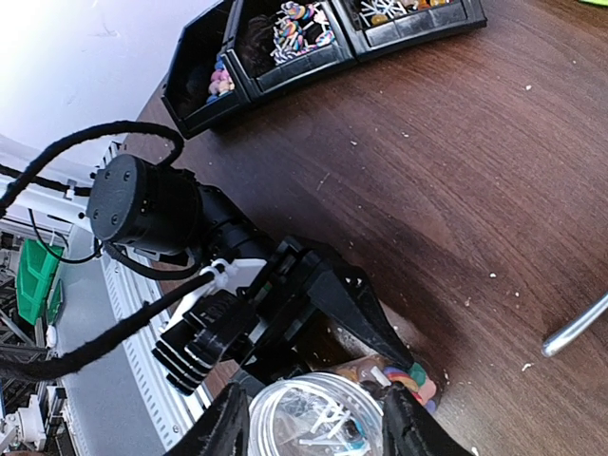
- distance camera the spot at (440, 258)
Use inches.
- Approximately 8.4 in
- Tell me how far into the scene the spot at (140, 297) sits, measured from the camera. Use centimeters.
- Approximately 41.2 cm
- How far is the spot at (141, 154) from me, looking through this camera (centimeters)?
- Approximately 51.7 cm
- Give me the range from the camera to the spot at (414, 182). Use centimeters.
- Approximately 23.7 cm
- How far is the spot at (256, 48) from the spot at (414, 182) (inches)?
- Approximately 9.6 in
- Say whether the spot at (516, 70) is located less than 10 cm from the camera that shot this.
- No
